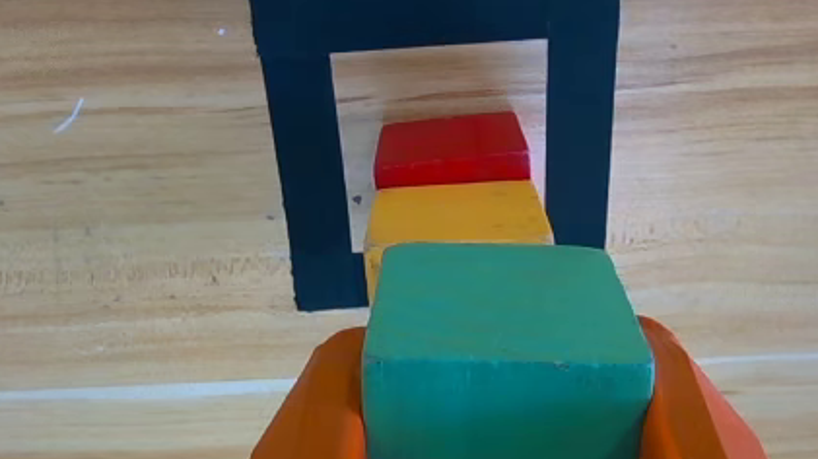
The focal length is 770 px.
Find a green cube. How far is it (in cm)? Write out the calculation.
Location: (508, 358)
Endpoints: (361, 394), (647, 400)
Apparent size = √((647 − 361)² + (400 − 394)²) = 286 px
Real size ≈ 4.1 cm
Distance from the camera = focal length × real size ÷ apparent size = 770 × 4.1 ÷ 286 = 11.0 cm
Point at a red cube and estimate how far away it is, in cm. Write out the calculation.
Location: (451, 150)
Endpoints: (375, 154), (525, 145)
Apparent size = √((525 − 375)² + (154 − 145)²) = 150 px
Real size ≈ 4.0 cm
Distance from the camera = focal length × real size ÷ apparent size = 770 × 4.0 ÷ 150 = 20.5 cm
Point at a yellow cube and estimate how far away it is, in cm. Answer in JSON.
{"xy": [486, 212], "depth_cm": 17.6}
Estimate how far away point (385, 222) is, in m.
0.175
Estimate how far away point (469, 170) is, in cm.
19.5
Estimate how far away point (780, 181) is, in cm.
23.8
